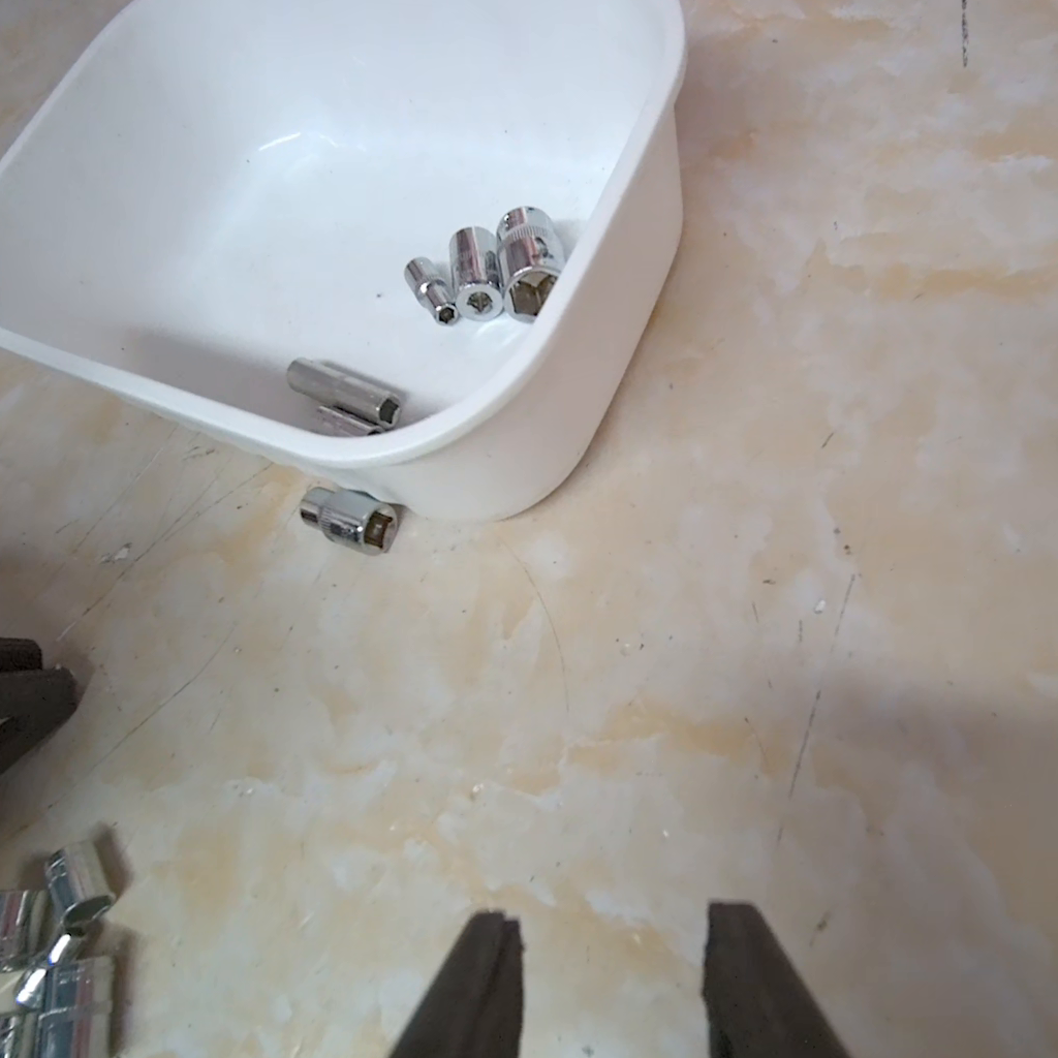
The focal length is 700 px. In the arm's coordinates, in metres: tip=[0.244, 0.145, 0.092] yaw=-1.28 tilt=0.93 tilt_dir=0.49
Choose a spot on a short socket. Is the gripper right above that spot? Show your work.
Short socket: at (476, 260)
Spot straight below the gripper: (691, 948)
Error right in the image: about -0.062 m
Error up in the image: about 0.201 m
Image right, in the arm's axes = (cos(yaw), sin(yaw)) = (cos(-1.28), sin(-1.28)) = (0.287, -0.958)
Image up, in the arm's axes = (-sin(yaw), cos(yaw)) = (0.958, 0.287)
Move = error right * image right + error up * image up = -0.062 * (0.287, -0.958) + 0.201 * (0.958, 0.287) = (0.175, 0.117) m
New position = tip + move = (0.244, 0.145) + (0.175, 0.117) = (0.419, 0.262) m
Distance to move = sqrt(0.175^2 + 0.117^2) = 0.211 m
Lined up (within 0.02 m)? 0.211 >= 0.02, so no
